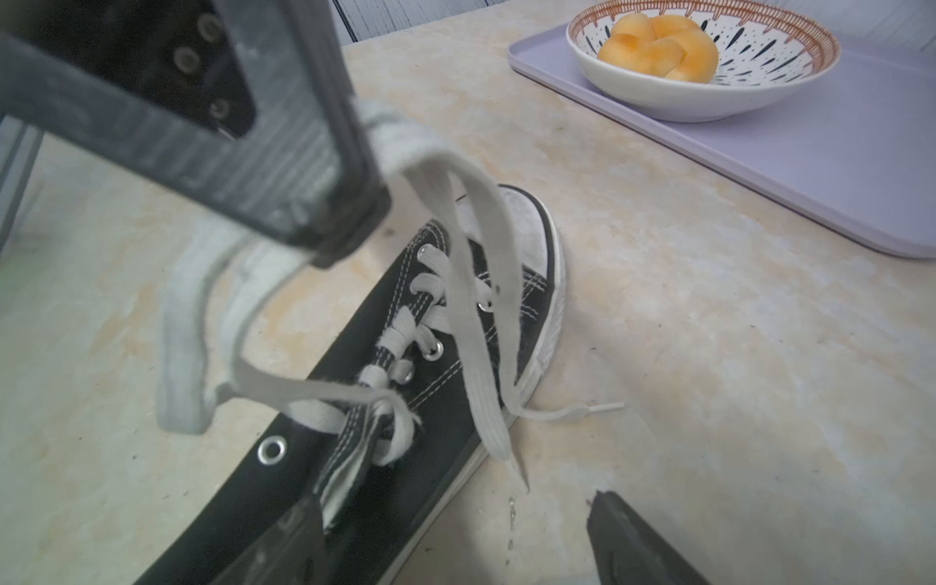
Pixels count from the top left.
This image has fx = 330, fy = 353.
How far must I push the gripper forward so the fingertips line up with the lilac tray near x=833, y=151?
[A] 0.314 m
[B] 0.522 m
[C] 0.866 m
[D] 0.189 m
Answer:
D
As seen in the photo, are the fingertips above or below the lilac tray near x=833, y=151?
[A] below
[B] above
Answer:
A
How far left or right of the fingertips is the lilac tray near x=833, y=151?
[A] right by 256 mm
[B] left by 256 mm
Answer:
A
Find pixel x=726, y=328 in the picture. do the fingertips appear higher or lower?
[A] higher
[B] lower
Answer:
B
